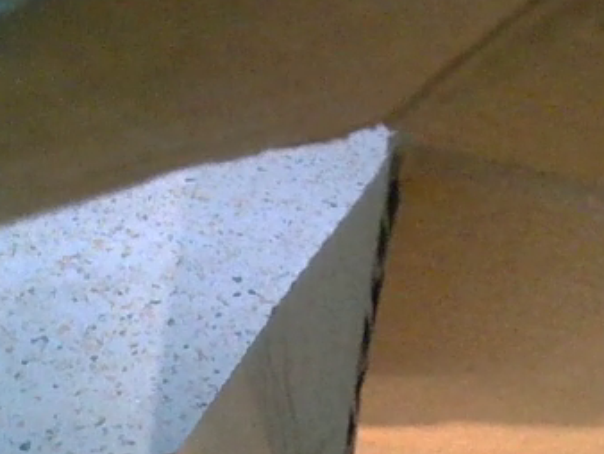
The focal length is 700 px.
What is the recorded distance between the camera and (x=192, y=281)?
0.288 m

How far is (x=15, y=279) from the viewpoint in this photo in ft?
0.877

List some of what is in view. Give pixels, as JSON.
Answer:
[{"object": "paper box", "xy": [592, 344]}]

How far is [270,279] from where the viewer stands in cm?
30.0

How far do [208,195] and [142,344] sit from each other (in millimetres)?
98

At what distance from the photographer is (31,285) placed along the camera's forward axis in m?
0.268

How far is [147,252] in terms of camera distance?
0.969 ft

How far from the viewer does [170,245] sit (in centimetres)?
30.3

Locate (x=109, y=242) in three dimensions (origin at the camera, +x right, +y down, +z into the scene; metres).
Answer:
(-0.081, 0.007, 0.295)

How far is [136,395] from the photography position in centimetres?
24.0

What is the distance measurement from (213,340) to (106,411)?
0.051 meters

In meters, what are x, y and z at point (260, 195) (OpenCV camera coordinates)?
(-0.021, -0.015, 0.344)

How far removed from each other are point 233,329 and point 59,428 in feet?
0.250

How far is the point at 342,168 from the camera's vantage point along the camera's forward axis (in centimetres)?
38.0
